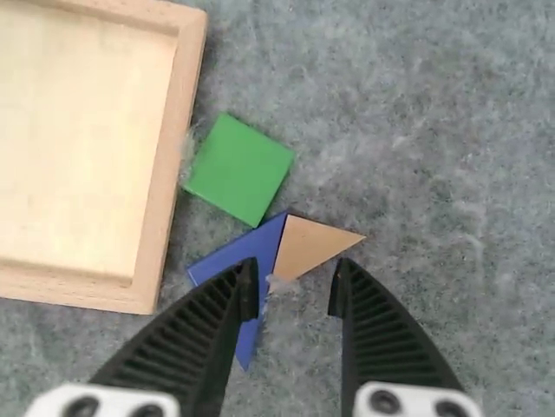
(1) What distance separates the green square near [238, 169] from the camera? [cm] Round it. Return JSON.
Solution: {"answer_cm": 16}
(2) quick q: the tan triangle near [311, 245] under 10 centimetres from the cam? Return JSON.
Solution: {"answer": false}
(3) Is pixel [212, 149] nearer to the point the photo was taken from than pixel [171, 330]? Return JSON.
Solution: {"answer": false}
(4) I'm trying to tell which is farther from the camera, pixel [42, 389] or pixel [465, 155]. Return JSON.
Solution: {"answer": "pixel [465, 155]"}
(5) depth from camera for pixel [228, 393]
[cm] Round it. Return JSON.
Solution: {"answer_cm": 16}
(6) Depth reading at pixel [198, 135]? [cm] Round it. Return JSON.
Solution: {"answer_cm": 17}
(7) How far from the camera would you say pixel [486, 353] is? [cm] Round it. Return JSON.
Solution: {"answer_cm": 18}
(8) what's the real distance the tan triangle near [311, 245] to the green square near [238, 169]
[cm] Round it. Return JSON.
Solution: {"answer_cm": 4}
